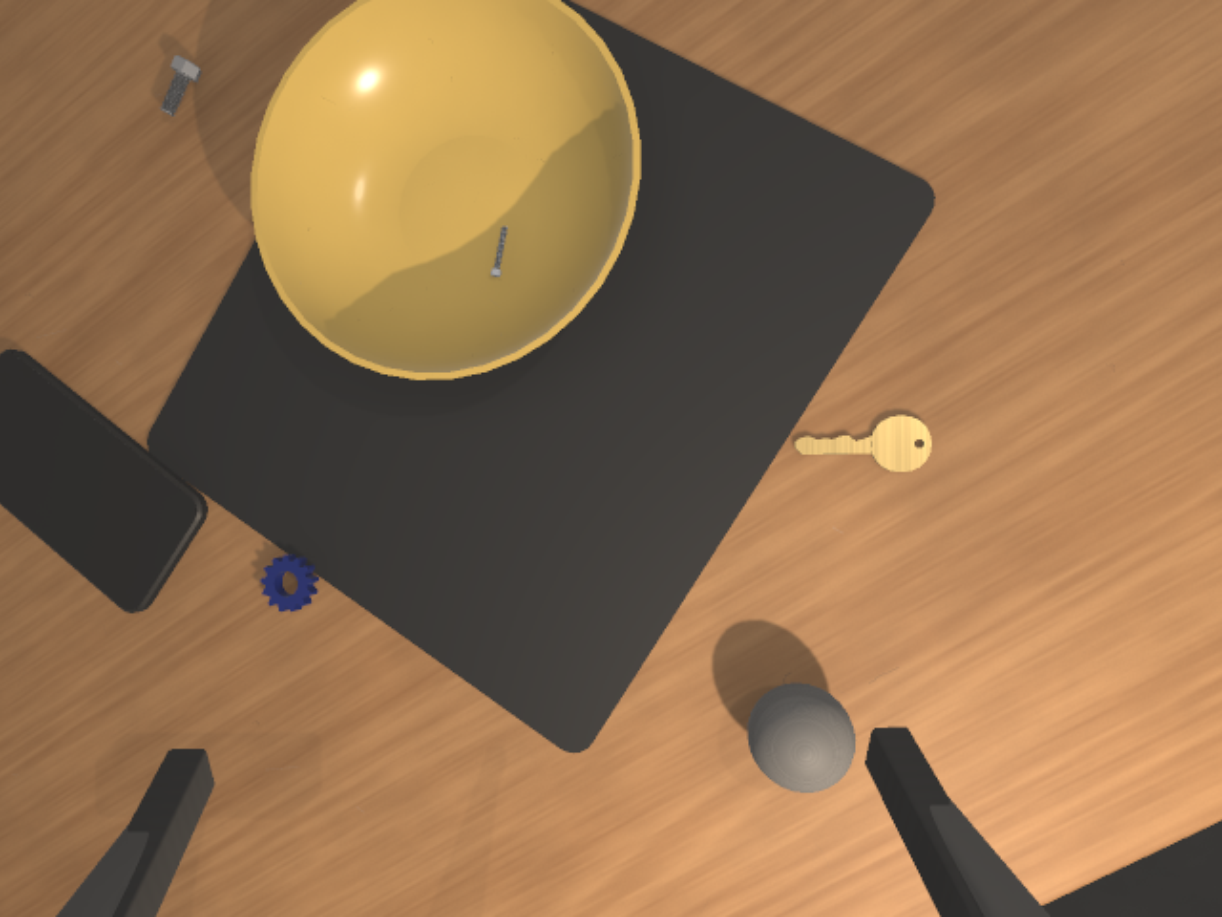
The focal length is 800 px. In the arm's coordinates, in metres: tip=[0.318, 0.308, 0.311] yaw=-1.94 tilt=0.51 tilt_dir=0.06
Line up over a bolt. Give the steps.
Bolt: at (499, 253)
Going straight down, the gripper lands at: (664, 570)
Error right in the image ~ -0.073 m
Error up in the image ~ 0.149 m
Image right, in the arm's axes = (cos(yaw), sin(yaw)) = (cos(-1.94), sin(-1.94)) = (-0.361, -0.933)
Image up, in the arm's axes = (-sin(yaw), cos(yaw)) = (0.933, -0.361)
Move = error right * image right + error up * image up = -0.073 * (-0.361, -0.933) + 0.149 * (0.933, -0.361) = (0.165, 0.014) m
Target = tip + move = (0.318, 0.308) + (0.165, 0.014) = (0.483, 0.322) m
Distance to move = sqrt(0.165**2 + 0.014**2) = 0.166 m
Lined up to begin with (within 0.02 m)? 0.166 >= 0.02, so no
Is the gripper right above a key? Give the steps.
Key: at (881, 444)
Going straight down, the gripper lands at: (664, 570)
Error right in the image ~ 0.094 m
Error up in the image ~ 0.054 m
Image right, in the arm's axes = (cos(yaw), sin(yaw)) = (cos(-1.94), sin(-1.94)) = (-0.361, -0.933)
Image up, in the arm's axes = (-sin(yaw), cos(yaw)) = (0.933, -0.361)
Move = error right * image right + error up * image up = 0.094 * (-0.361, -0.933) + 0.054 * (0.933, -0.361) = (0.016, -0.107) m
Target = tip + move = (0.318, 0.308) + (0.016, -0.107) = (0.334, 0.201) m
Distance to move = sqrt(0.016**2 + (-0.107)**2) = 0.108 m
Lined up (within 0.02 m)? 0.108 >= 0.02, so no
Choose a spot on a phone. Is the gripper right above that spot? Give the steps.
Phone: at (77, 480)
Going straight down, the gripper lands at: (664, 570)
Error right in the image ~ -0.305 m
Error up in the image ~ 0.047 m
Image right, in the arm's axes = (cos(yaw), sin(yaw)) = (cos(-1.94), sin(-1.94)) = (-0.361, -0.933)
Image up, in the arm's axes = (-sin(yaw), cos(yaw)) = (0.933, -0.361)
Move = error right * image right + error up * image up = -0.305 * (-0.361, -0.933) + 0.047 * (0.933, -0.361) = (0.154, 0.268) m
Target = tip + move = (0.318, 0.308) + (0.154, 0.268) = (0.472, 0.576) m
Distance to move = sqrt(0.154**2 + 0.268**2) = 0.309 m
Lined up (within 0.02 m)? 0.309 >= 0.02, so no
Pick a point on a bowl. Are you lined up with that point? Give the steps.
Bowl: at (440, 178)
Going straight down, the gripper lands at: (664, 570)
Error right in the image ~ -0.102 m
Error up in the image ~ 0.188 m
Image right, in the arm's axes = (cos(yaw), sin(yaw)) = (cos(-1.94), sin(-1.94)) = (-0.361, -0.933)
Image up, in the arm's axes = (-sin(yaw), cos(yaw)) = (0.933, -0.361)
Move = error right * image right + error up * image up = -0.102 * (-0.361, -0.933) + 0.188 * (0.933, -0.361) = (0.212, 0.027) m
Target = tip + move = (0.318, 0.308) + (0.212, 0.027) = (0.530, 0.335) m
Distance to move = sqrt(0.212**2 + 0.027**2) = 0.214 m
Lined up (within 0.02 m)? 0.214 >= 0.02, so no
